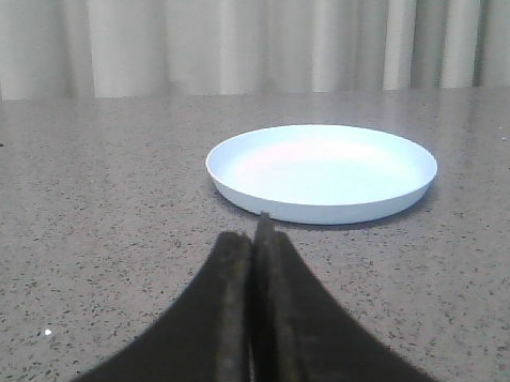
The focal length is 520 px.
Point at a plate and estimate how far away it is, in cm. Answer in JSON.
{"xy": [321, 172], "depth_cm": 45.3}
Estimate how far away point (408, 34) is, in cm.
73.9
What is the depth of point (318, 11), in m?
0.722
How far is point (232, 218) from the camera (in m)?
0.374
